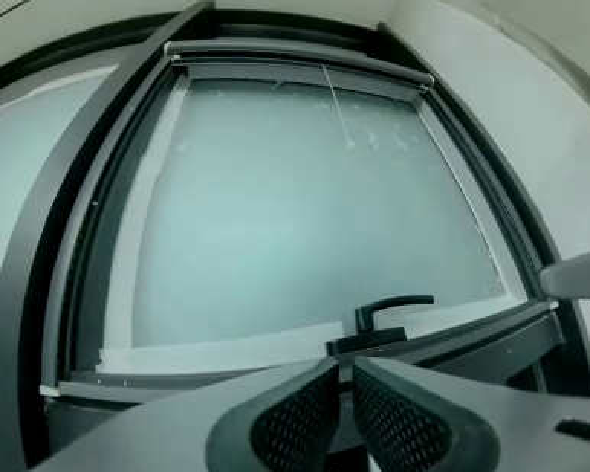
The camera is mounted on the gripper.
How far off is point (271, 150) from whoever took this picture? Answer in m. Number only.
Answer: 0.528
Range to point (453, 280)? Answer in m. Number only.
Answer: 0.398
Along the viewing direction, how far away is point (185, 222)? Answer in m. Number only.
Answer: 0.414
So how far is point (520, 202) from point (512, 135)? Answer in m. Number only.
Answer: 0.189
So which is further, point (436, 89) or point (512, 135)?
Answer: point (436, 89)
